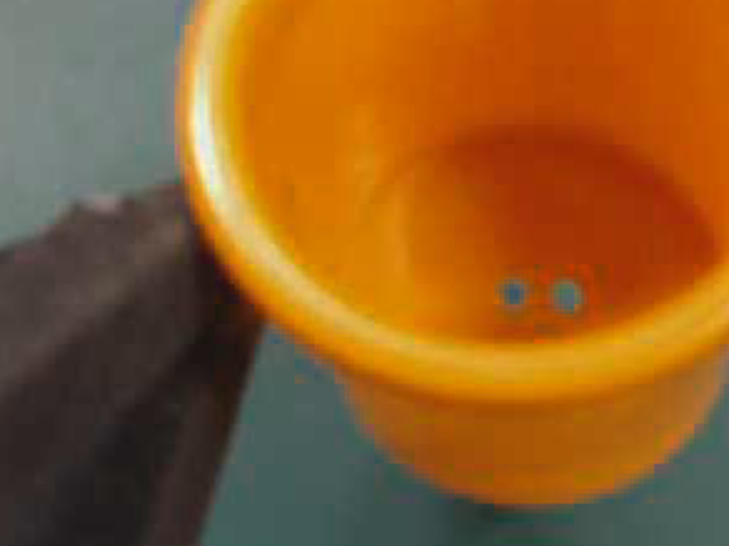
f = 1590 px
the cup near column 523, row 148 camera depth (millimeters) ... 168
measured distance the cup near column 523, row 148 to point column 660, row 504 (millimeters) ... 55
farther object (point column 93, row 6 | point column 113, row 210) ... point column 93, row 6
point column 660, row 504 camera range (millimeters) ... 197
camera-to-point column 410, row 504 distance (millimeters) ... 199
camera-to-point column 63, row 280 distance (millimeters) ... 122
